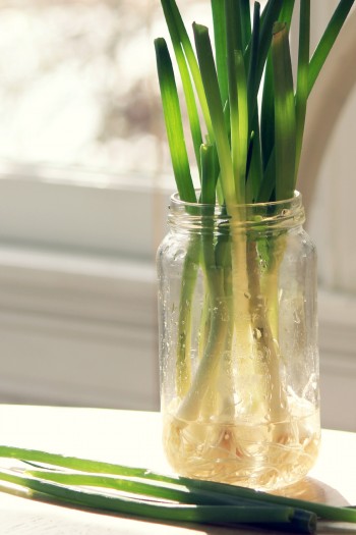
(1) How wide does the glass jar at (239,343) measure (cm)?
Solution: 7.4 centimeters
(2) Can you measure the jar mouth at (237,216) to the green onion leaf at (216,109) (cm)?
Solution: 5.1 centimeters
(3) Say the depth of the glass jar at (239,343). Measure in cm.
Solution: 75.5 centimeters
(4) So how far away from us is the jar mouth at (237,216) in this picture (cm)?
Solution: 74.6 centimeters
